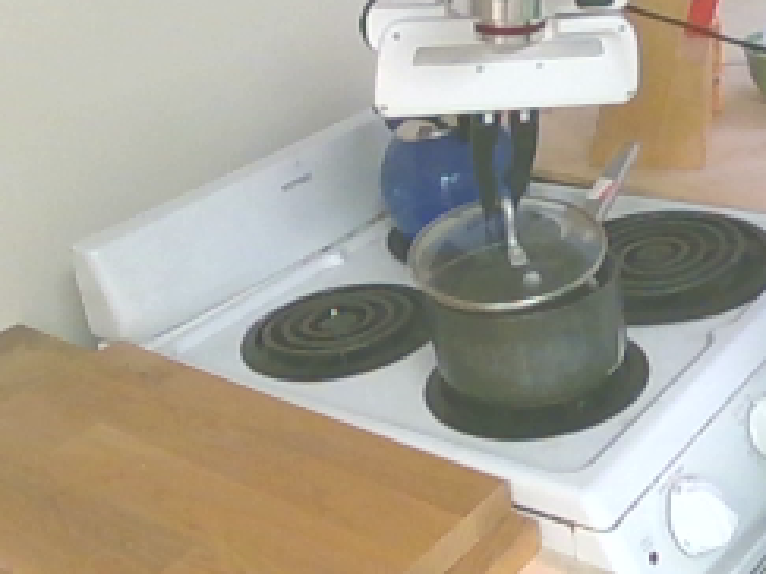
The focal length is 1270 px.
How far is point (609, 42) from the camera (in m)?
0.94
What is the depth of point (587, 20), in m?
0.92
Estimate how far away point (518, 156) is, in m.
0.97
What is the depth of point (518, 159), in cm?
97.3
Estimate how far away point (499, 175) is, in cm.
97.6
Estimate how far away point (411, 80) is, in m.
0.92
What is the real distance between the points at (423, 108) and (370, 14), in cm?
7.9
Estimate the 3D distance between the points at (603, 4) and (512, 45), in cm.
7.3
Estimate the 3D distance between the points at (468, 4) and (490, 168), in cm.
13.9
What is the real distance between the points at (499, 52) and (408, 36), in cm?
6.9
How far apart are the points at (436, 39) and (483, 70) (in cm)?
4.3
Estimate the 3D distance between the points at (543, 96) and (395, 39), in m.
0.12
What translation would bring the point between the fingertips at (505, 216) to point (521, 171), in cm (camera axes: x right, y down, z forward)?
1.3, -3.4, -2.8
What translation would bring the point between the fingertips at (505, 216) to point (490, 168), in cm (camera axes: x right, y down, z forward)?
-1.2, -3.6, -3.4
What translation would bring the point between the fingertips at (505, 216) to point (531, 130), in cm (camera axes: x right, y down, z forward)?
2.0, -6.5, -4.2
